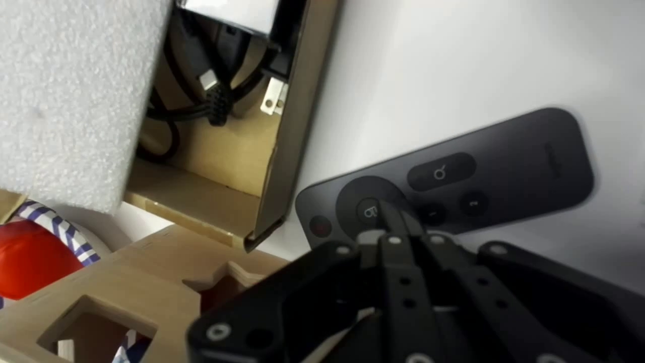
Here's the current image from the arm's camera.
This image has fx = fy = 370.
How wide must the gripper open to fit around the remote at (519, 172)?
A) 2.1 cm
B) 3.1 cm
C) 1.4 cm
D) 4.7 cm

D) 4.7 cm

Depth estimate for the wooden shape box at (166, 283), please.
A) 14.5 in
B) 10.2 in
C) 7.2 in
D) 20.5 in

C) 7.2 in

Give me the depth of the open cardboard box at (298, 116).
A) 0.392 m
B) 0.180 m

B) 0.180 m

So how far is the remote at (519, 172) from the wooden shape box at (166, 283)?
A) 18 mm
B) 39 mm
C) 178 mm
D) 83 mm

C) 178 mm

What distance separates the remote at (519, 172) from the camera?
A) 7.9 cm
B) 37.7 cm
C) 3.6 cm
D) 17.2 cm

D) 17.2 cm

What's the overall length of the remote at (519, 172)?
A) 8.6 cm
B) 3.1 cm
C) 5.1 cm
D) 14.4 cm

D) 14.4 cm

